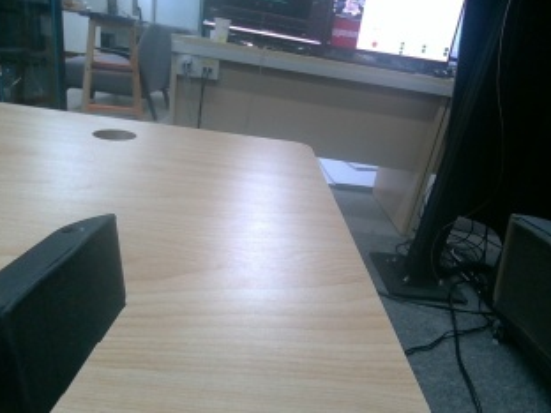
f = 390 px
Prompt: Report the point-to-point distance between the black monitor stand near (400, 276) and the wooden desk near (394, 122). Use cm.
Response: 67.0 cm

